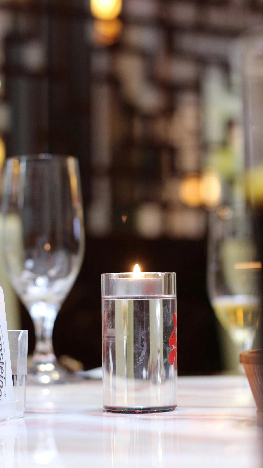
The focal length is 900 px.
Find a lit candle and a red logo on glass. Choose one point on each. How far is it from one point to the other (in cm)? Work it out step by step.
Lit candle: at (135, 285), depth ≈ 61.5 cm
Red logo on glass: at (173, 344), depth ≈ 62.6 cm
Difference across the image ≈ 4.9 cm
Depth difference = 62.6 - 61.5 = 1.1 cm
Straight-line distance = √(difference across the image² + depth difference²) = √(4.9² + 1.1²) = 5.0 cm
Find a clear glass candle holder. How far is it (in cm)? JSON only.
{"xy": [139, 342], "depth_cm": 61.0}
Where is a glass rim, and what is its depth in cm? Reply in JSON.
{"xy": [142, 273], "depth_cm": 61.9}
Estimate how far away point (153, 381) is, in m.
0.60
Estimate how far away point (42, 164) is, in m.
0.93
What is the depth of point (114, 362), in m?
0.61
